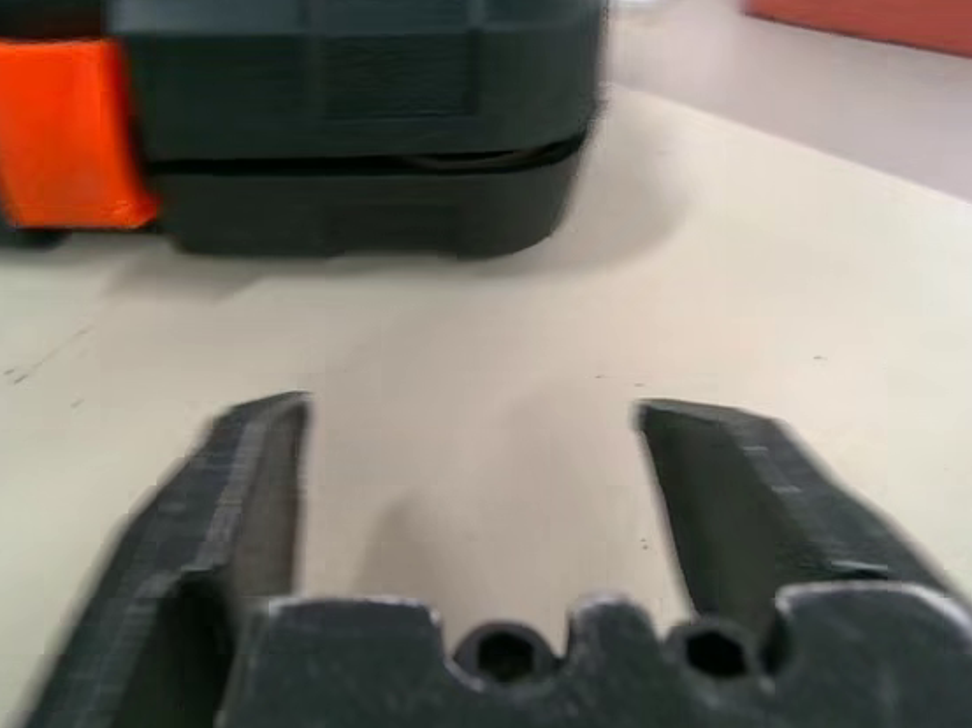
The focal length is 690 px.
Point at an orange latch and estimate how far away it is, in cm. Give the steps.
Pixel: (44, 101)
Edge pixels: (35, 43), (77, 226)
Span in pixels = sqrt((77 - 35)**2 + (226 - 43)**2) = 188 px
Physical span ~ 3.9 cm
Depth = focal length * physical span / span in pixels = 690 * 3.9 / 188 = 14.3 cm
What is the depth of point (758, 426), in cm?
8.2
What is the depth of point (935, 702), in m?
0.052
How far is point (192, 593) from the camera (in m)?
0.063
